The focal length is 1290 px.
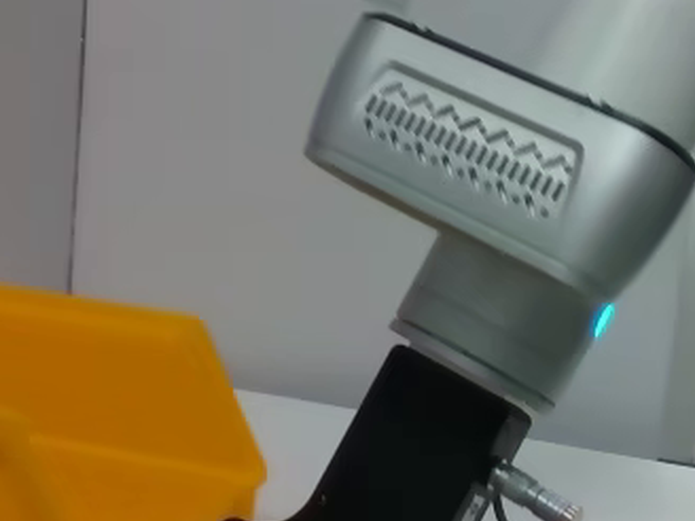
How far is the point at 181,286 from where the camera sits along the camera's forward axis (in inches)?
34.42

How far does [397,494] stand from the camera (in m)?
0.375

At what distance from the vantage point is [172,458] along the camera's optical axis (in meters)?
0.539

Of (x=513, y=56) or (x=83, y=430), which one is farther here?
(x=513, y=56)

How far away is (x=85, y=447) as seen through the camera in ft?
1.790

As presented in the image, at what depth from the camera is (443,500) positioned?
0.372 meters

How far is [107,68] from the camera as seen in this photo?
0.857 m

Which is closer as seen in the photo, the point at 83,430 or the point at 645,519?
the point at 83,430

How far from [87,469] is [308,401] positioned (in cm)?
33.5

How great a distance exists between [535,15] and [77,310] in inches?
14.74

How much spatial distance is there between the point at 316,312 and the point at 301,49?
173mm

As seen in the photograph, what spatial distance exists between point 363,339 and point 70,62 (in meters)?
0.262

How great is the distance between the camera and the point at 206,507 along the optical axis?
0.519m

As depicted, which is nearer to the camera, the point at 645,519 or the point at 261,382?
the point at 645,519

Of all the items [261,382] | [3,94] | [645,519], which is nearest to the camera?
[645,519]

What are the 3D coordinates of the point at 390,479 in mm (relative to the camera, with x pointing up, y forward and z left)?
(-64, 376, -13)

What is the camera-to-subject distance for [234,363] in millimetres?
877

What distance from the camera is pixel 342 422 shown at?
793 millimetres

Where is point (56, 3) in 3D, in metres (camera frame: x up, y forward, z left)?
(0.161, 0.817, 0.181)

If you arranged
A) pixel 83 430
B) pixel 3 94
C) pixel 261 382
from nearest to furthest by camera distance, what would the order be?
pixel 83 430 < pixel 3 94 < pixel 261 382

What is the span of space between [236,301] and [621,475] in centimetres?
28.2

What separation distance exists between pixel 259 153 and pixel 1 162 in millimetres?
161

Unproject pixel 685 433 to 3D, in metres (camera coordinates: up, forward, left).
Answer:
(-0.300, 2.221, -0.585)
